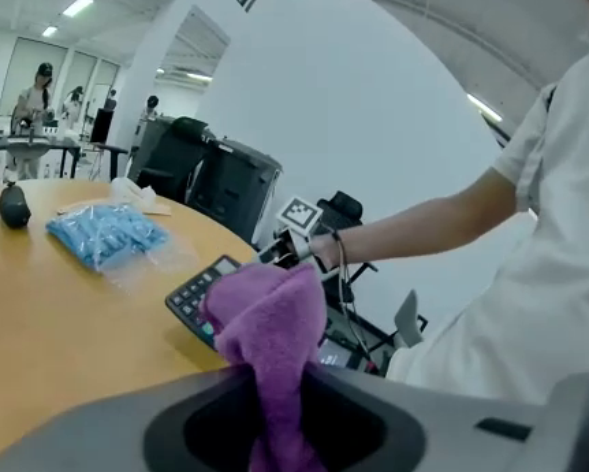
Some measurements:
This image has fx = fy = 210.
Operator: Distance of the spot at pixel column 159, row 274 relative to the spot at pixel column 171, row 327 in feet?
Robot: about 0.5 ft
Operator: I'm trying to figure out if the spot at pixel column 350, row 216 or the spot at pixel column 159, row 274 is closer to the camera. Which?
Robot: the spot at pixel column 159, row 274
Operator: Please verify whether the lens is less than 0.6 ft from the spot at pixel column 171, row 327. Reply YES or NO.
Robot: NO
Operator: Find the difference in distance from the camera, the spot at pixel column 331, row 121 versus the spot at pixel column 133, row 184. (Unit: feet)
Robot: about 4.6 ft
Operator: How far back from the lens is the spot at pixel column 144, row 148 in feet?
Robot: about 5.3 ft
